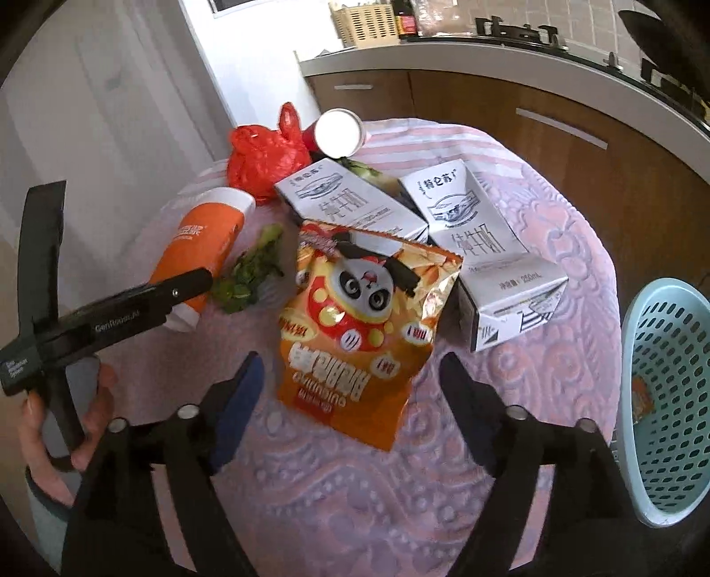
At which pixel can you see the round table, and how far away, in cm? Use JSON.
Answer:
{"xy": [355, 511], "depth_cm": 10.2}

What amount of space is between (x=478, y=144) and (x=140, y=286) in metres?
0.323

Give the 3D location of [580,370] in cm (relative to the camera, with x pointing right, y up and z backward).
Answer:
(13.0, -4.7, -11.3)

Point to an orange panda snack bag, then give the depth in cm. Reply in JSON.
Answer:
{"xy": [364, 324], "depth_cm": 13.2}

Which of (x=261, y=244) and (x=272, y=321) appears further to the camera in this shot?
(x=261, y=244)

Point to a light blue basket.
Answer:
(666,391)

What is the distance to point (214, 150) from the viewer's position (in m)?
0.861

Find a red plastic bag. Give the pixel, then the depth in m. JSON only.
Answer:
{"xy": [262, 160], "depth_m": 0.226}

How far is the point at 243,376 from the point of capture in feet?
0.290

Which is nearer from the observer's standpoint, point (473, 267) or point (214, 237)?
point (473, 267)

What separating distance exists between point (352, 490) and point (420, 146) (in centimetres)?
31.0

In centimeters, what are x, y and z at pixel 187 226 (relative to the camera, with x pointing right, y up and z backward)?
(-13.5, 5.0, -18.7)

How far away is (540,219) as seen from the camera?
178 mm

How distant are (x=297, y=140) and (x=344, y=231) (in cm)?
14.7

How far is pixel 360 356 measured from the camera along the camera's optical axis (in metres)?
0.131

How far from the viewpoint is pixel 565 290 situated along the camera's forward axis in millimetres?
142

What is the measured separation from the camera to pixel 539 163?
1.023 ft

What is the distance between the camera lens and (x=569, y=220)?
0.173 metres

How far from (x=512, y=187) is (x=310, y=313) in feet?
0.656

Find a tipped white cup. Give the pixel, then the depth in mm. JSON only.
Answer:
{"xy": [340, 133], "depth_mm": 235}

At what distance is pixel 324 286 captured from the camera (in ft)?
0.459

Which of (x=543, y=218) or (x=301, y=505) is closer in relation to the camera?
(x=301, y=505)
